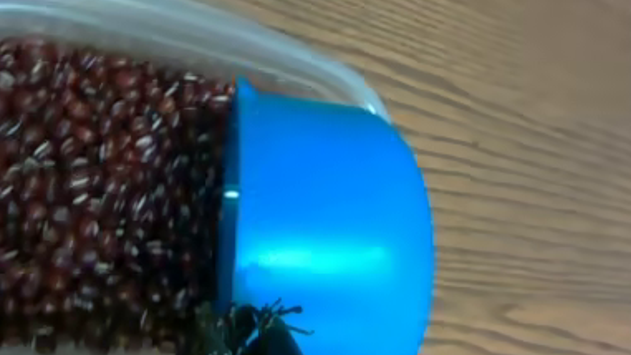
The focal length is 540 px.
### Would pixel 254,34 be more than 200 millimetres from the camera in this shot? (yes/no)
no

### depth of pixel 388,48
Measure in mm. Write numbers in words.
two hundred seventy millimetres

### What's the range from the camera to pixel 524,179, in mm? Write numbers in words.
three hundred thirty-seven millimetres

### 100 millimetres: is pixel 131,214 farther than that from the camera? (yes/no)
yes

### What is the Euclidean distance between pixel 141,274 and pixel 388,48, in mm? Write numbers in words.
one hundred sixty-eight millimetres

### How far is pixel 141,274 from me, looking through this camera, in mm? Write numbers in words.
one hundred sixty-four millimetres

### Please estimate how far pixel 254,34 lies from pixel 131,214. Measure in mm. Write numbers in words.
sixty-seven millimetres

